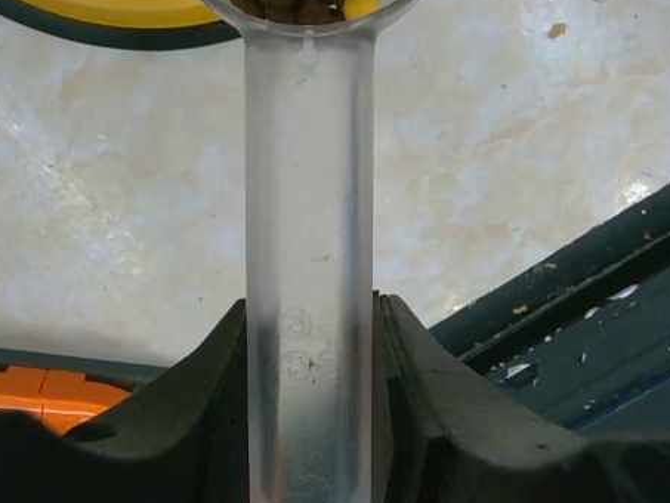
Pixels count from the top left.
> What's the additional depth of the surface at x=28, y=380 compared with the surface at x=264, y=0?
Estimated 5.6 in.
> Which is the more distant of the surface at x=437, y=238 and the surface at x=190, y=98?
The surface at x=437, y=238 is deeper.
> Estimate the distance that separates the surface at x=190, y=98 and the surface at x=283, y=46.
Close to 5.5 in.
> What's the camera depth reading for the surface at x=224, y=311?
It's about 11.2 in away.
